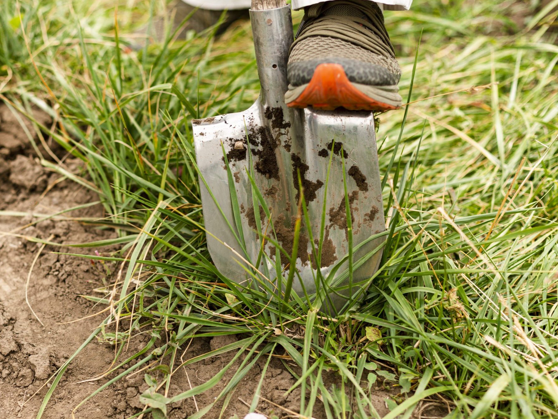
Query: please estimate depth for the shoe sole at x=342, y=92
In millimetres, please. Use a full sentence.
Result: Relative to the camera, the shoe sole at x=342, y=92 sits at a depth of 679 millimetres.
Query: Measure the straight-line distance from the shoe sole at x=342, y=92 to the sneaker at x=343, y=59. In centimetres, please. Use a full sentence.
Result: Going straight from the shoe sole at x=342, y=92 to the sneaker at x=343, y=59 covers 3.7 centimetres.
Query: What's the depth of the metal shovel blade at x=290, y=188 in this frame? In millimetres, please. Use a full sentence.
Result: Seen from the camera, the metal shovel blade at x=290, y=188 lies at a depth of 785 millimetres.
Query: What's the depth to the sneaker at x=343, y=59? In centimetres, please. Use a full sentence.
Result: From where the picture was taken, the sneaker at x=343, y=59 is about 69.0 centimetres away.
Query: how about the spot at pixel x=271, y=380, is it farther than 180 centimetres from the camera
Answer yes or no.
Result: no
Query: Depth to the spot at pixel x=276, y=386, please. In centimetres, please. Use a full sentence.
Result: Looking through the camera, the spot at pixel x=276, y=386 is about 73.0 centimetres away.
